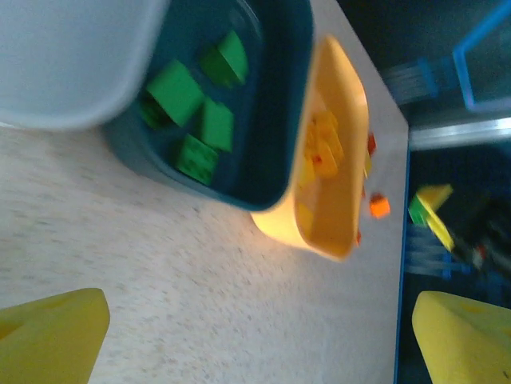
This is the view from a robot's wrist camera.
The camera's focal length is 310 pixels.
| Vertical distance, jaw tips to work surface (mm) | 164 |
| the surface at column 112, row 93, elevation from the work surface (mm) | 69 |
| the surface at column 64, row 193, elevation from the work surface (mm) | 0 |
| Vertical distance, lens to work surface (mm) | 224 |
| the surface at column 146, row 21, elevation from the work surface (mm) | 70 |
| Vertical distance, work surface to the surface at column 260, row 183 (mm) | 43 |
